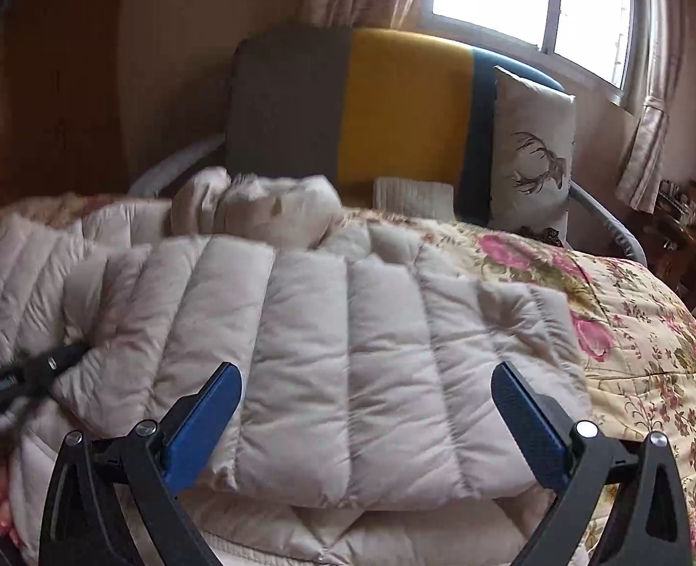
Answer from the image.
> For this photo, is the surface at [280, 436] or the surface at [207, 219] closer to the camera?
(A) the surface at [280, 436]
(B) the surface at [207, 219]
(A)
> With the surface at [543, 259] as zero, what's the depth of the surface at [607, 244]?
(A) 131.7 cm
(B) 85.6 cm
(B)
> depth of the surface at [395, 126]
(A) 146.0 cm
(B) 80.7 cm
(B)
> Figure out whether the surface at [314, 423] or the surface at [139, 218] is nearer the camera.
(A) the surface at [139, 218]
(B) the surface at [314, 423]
(B)
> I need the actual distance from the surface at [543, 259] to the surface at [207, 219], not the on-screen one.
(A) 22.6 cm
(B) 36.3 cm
(B)
